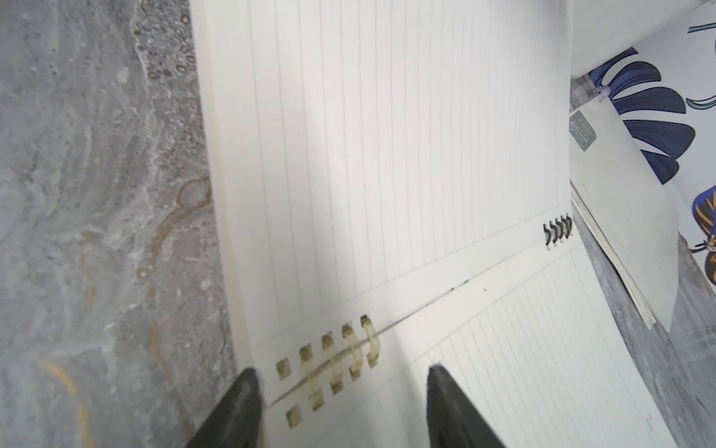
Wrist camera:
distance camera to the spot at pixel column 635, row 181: 43.8 cm.
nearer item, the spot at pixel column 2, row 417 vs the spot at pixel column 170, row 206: The spot at pixel column 2, row 417.
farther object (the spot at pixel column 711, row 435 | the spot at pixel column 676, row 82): The spot at pixel column 676, row 82.
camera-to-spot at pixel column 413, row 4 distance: 13.2 cm.
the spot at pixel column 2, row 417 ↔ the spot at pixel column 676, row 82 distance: 69.7 cm.
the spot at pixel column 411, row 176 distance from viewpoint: 14.2 cm.
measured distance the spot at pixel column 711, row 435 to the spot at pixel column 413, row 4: 42.8 cm.
